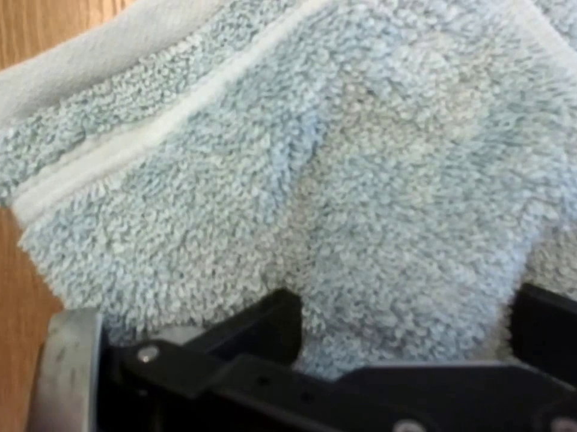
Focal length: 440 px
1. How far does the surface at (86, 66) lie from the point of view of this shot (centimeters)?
approximately 13.9 centimeters
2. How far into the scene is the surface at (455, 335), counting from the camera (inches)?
approximately 5.2 inches
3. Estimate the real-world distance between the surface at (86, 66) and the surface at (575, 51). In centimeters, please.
approximately 15.4 centimeters
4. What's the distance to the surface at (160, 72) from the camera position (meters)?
approximately 0.140 meters
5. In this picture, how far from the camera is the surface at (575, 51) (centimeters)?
approximately 13.7 centimeters
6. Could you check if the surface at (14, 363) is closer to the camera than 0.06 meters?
no
